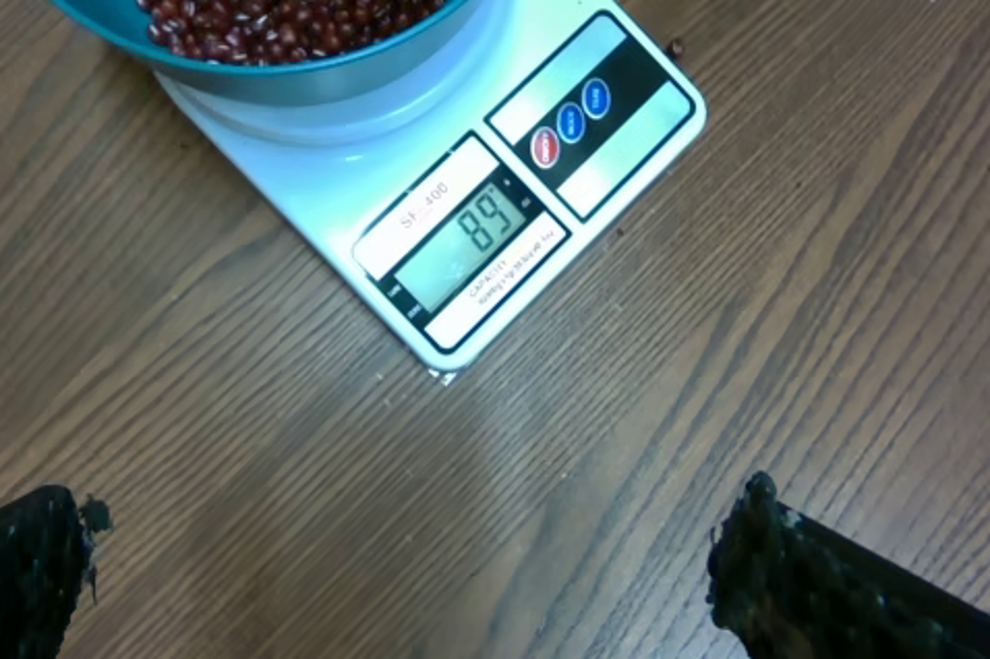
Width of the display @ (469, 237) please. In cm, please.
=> roughly 2.0 cm
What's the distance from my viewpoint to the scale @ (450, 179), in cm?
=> roughly 25.5 cm
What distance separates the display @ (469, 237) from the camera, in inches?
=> roughly 10.0 in
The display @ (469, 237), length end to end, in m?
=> roughly 0.051 m
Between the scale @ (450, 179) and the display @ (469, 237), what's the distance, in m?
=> roughly 0.023 m
